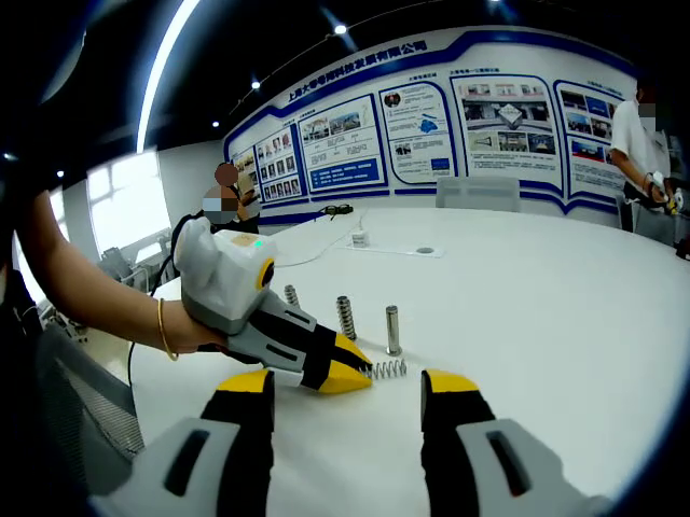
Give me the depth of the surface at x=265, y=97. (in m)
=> 2.69
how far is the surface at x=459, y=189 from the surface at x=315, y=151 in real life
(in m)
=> 2.24
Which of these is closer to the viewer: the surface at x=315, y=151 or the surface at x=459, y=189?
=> surface at x=459, y=189
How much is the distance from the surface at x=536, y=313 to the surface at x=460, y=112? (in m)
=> 2.09
